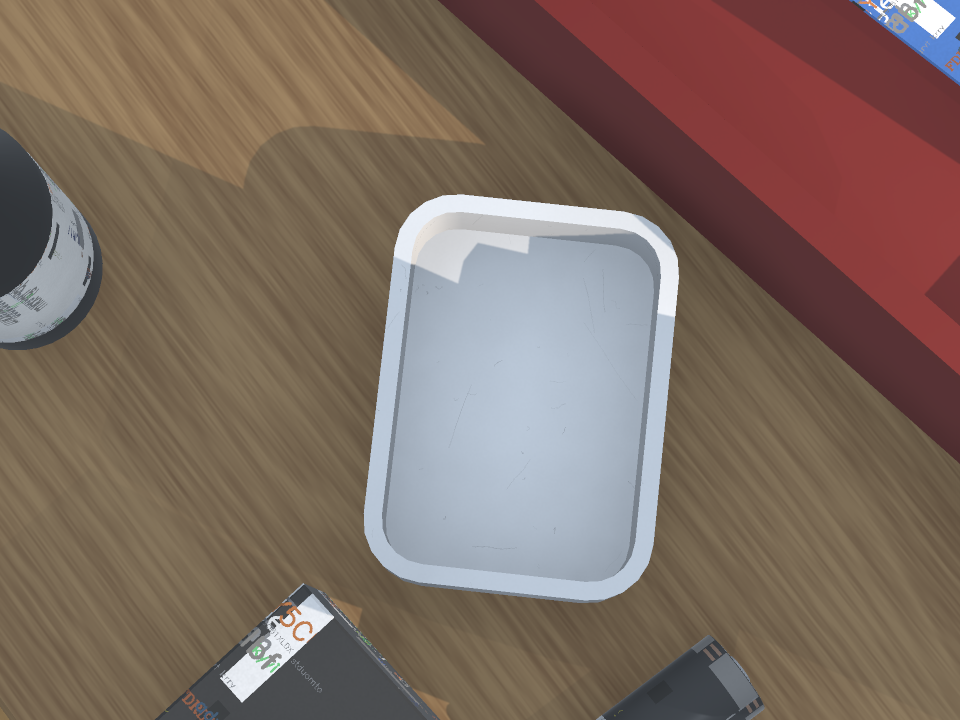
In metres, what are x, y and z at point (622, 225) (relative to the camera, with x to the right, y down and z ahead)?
(0.041, -0.039, 0.579)

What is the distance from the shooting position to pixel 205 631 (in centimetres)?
58.8

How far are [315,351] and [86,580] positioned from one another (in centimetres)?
9.5

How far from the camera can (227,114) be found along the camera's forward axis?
0.611m

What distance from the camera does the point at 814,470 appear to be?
1.952ft

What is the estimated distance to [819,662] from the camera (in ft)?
1.925

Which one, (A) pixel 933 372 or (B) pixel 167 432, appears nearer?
(A) pixel 933 372

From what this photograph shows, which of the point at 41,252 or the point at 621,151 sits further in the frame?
the point at 621,151

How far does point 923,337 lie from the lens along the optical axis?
0.525m

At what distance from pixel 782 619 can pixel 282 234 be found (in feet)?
0.613

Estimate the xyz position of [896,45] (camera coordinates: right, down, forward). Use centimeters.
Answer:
(12.6, -9.5, 61.1)

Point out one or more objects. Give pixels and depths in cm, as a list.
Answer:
- tray (522, 399): 59.5 cm

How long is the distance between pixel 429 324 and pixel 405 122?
0.063 meters

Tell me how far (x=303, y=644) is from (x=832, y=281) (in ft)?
0.559

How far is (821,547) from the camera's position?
592 millimetres

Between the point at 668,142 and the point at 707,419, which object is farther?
the point at 707,419

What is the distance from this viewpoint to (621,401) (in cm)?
59.5

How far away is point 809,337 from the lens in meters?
0.601
